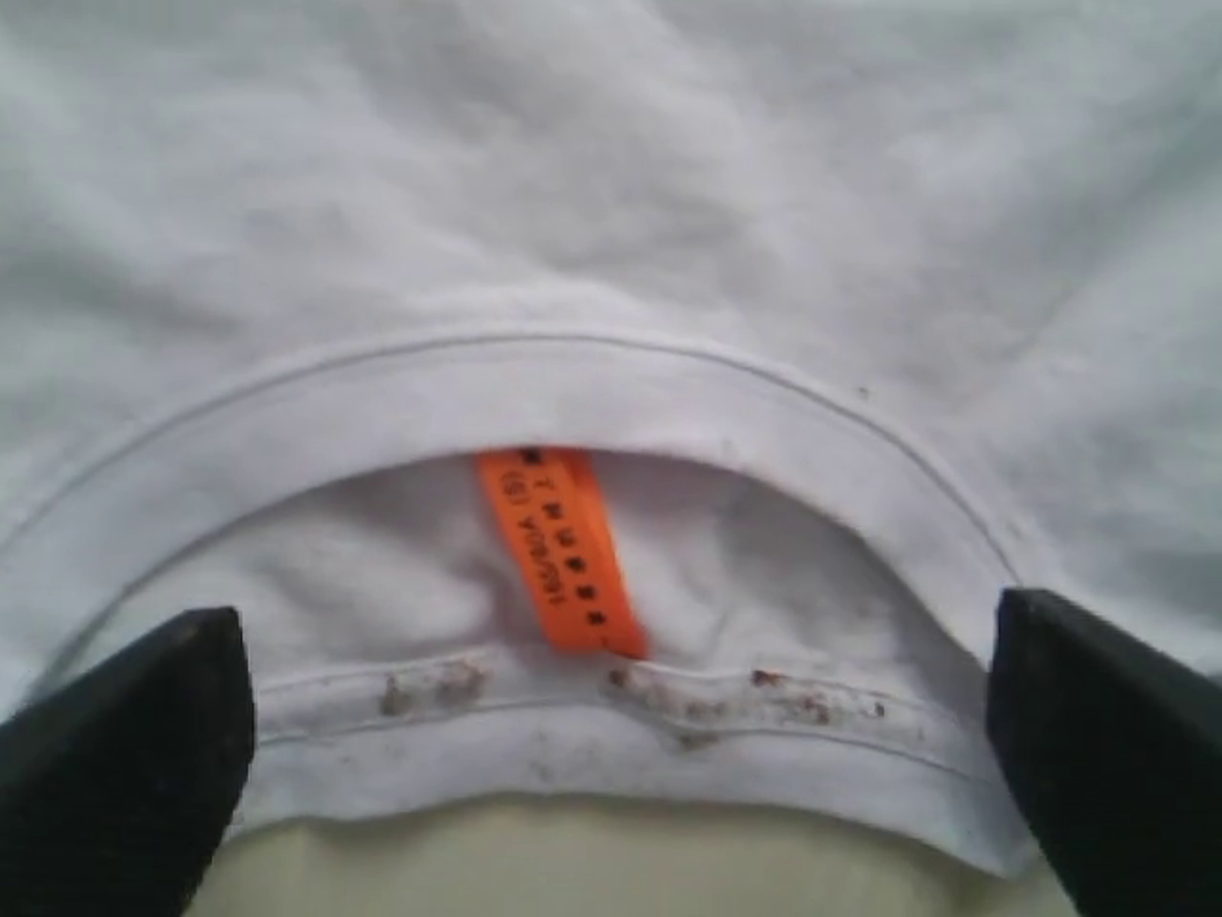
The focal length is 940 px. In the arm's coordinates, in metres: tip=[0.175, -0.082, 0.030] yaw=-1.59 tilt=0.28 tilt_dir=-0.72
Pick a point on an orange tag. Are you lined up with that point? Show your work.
Orange tag: pixel (545, 495)
Going straight down, the gripper lands at: (580, 582)
Error right in the image ≈ -0.005 m
Error up in the image ≈ 0.015 m
Image right, in the arm's axes = (cos(yaw), sin(yaw)) = (cos(-1.59), sin(-1.59)) = (-0.019, -1.000)
Image up, in the arm's axes = (-sin(yaw), cos(yaw)) = (1.000, -0.019)
Move = error right × image right + error up × image up = -0.005 × (-0.019, -1.000) + 0.015 × (1.000, -0.019) = (0.015, 0.005) m
Target = tip + move = (0.175, -0.082) + (0.015, 0.005) = (0.190, -0.077) m
Length of the move = √(0.015² + 0.005²) = 0.016 m
Lined up (within 0.02 m)? 0.016 < 0.02, so yes
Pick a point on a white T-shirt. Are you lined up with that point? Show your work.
White T-shirt: pixel (854, 272)
Going straight down, the gripper lands at: (580, 582)
Error right in the image ≈ 0.049 m
Error up in the image ≈ 0.050 m
Image right, in the arm's axes = (cos(yaw), sin(yaw)) = (cos(-1.59), sin(-1.59)) = (-0.019, -1.000)
Image up, in the arm's axes = (-sin(yaw), cos(yaw)) = (1.000, -0.019)
Move = error right × image right + error up × image up = 0.049 × (-0.019, -1.000) + 0.050 × (1.000, -0.019) = (0.049, -0.050) m
Target = tip + move = (0.175, -0.082) + (0.049, -0.050) = (0.224, -0.132) m
Length of the move = √(0.049² + (-0.050)²) = 0.070 m
Lined up (within 0.02 m)? 0.070 ≥ 0.02, so no
